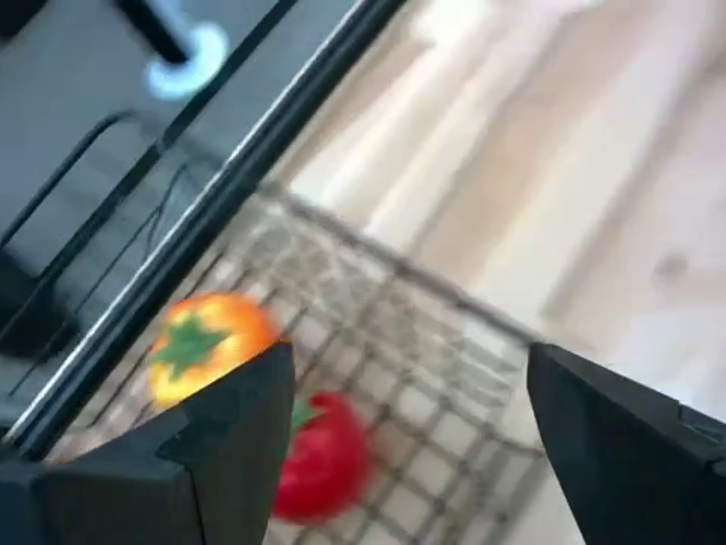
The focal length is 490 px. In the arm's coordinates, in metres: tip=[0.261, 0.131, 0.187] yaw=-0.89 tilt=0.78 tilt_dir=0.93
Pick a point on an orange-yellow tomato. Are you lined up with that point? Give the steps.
Orange-yellow tomato: at (229, 312)
Where the gripper would land if lowered vertically: (468, 437)
Gap right in the image: about -0.129 m
Gap up in the image: about 0.068 m
Image right, in the arm's axes = (cos(yaw), sin(yaw)) = (cos(-0.89), sin(-0.89)) = (0.629, -0.777)
Image up, in the arm's axes = (-sin(yaw), cos(yaw)) = (0.777, 0.629)
Move = gap right * image right + gap up * image up = -0.129 * (0.629, -0.777) + 0.068 * (0.777, 0.629) = (-0.028, 0.143) m
New position = tip + move = (0.261, 0.131) + (-0.028, 0.143) = (0.233, 0.274) m
Length of the move = sqrt((-0.028)^2 + 0.143^2) = 0.146 m
Lined up (within 0.02 m)? 0.146 >= 0.02, so no
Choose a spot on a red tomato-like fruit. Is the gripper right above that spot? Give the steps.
Red tomato-like fruit: at (325, 464)
Where the gripper would land if lowered vertically: (468, 437)
Gap right in the image: about -0.065 m
Gap up in the image: about -0.015 m
Image right, in the arm's axes = (cos(yaw), sin(yaw)) = (cos(-0.89), sin(-0.89)) = (0.629, -0.777)
Image up, in the arm's axes = (-sin(yaw), cos(yaw)) = (0.777, 0.629)
Move = gap right * image right + gap up * image up = -0.065 * (0.629, -0.777) + (-0.015) * (0.777, 0.629) = (-0.053, 0.041) m
New position = tip + move = (0.261, 0.131) + (-0.053, 0.041) = (0.208, 0.172) m
Length of the move = sqrt((-0.053)^2 + 0.041^2) = 0.067 m
Lined up (within 0.02 m)? 0.067 >= 0.02, so no
